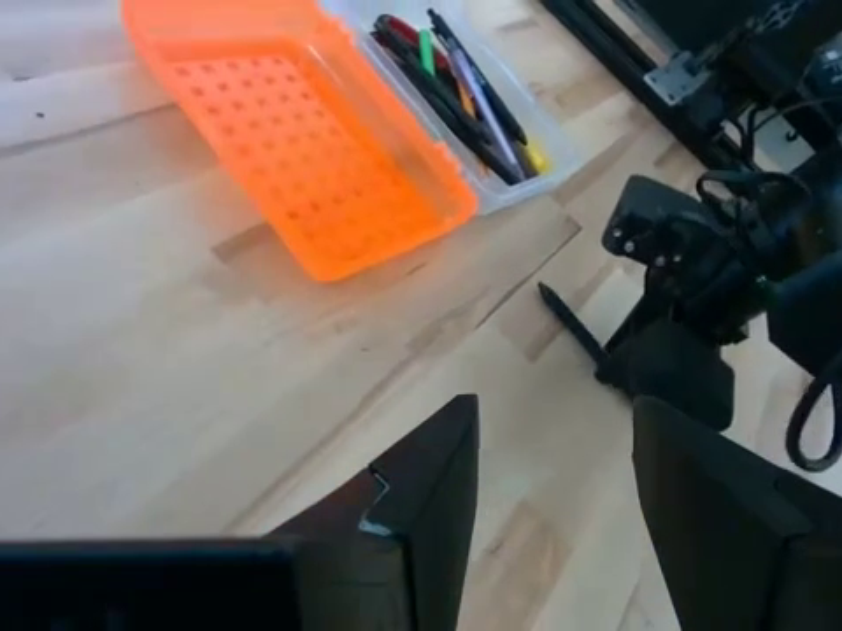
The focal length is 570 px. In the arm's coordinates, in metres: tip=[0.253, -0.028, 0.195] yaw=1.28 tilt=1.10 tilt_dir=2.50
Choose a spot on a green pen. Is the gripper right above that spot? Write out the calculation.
Green pen: at (423, 34)
Going straight down, the gripper lands at: (262, 597)
Gap right in the image: about 0.010 m
Gap up in the image: about 0.420 m
Image right, in the arm's axes = (cos(yaw), sin(yaw)) = (cos(1.28), sin(1.28)) = (0.287, 0.958)
Image up, in the arm's axes = (-sin(yaw), cos(yaw)) = (-0.958, 0.287)
Move = gap right * image right + gap up * image up = 0.010 * (0.287, 0.958) + 0.420 * (-0.958, 0.287) = (-0.399, 0.130) m
Goal = tip + move = (0.253, -0.028) + (-0.399, 0.130) = (-0.146, 0.102) m
Distance to move = sqrt((-0.399)^2 + 0.130^2) = 0.420 m
Lined up (within 0.02 m)? 0.420 >= 0.02, so no
